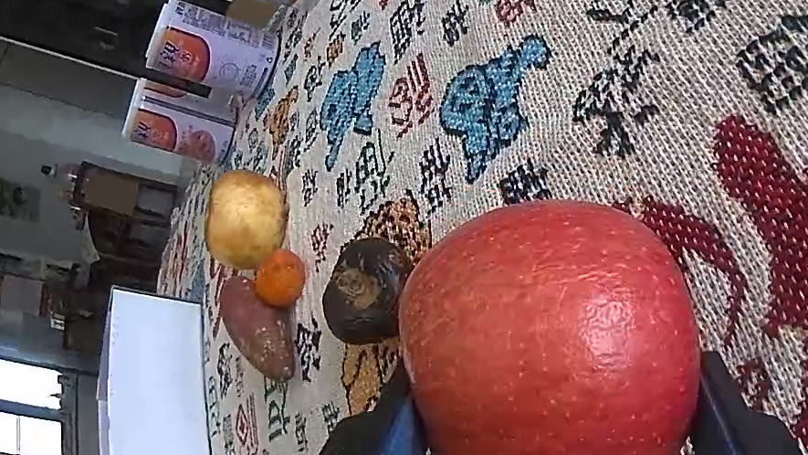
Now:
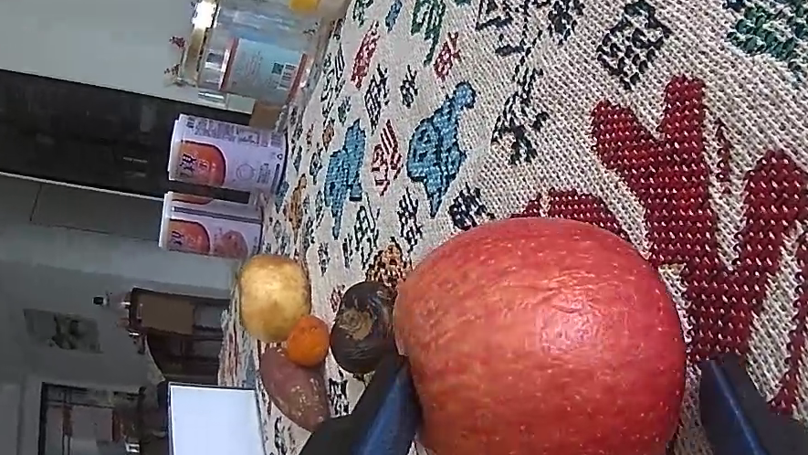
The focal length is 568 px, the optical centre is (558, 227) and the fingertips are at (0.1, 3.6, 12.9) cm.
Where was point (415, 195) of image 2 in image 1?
[448, 150]
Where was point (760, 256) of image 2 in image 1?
out of view
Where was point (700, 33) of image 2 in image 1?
out of view
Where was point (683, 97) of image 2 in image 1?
out of view
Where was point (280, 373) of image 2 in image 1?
[244, 309]
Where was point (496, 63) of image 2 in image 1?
[586, 26]
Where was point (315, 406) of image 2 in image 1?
[280, 353]
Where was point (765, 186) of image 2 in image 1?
out of view
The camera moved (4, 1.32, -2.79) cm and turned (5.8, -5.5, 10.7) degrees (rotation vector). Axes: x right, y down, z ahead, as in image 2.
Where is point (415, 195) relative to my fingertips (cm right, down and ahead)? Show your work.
In image 1: (448, 150)
Lens distortion: small
Corrected for the turn = (448, 150) rotated by (-5.8, 5.5, -10.7) degrees = (497, 225)
Shift in x = 497 − 415 = 82 px
Pixels from centre = 497 − 558 = -61 px
Depth = (focal length × move right − pixels from centre × move ahead) / shift = (568 × 4 − (-61) × (-2.79)) / 82 = (2272 − 170.19) / 82 = 2101.81 / 82 = 25.6 cm
Right of the camera ≈ -6.6 cm
Down from the camera ≈ -1.4 cm
Offset = (right, down, depth) − fingertips = (-6.6, -1.4, 25.6) − (0.1, 3.6, 12.9) = (-6.7, -5.0, 12.7) cm
Would the fingertips close on that exact spot? no
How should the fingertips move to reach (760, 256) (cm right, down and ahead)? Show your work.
In image 1: out of view, so can't triangulate
Depth by eye ≈ 11.7 cm
Right of the camera ≈ 4.4 cm
Down from the camera ≈ 0.6 cm
Offset = (right, down, depth) − fingertips = (4.4, 0.6, 11.7) − (0.1, 3.6, 12.9) = (4.3, -3.0, -1.2) cm
Would the fingertips close on that exact spot? no
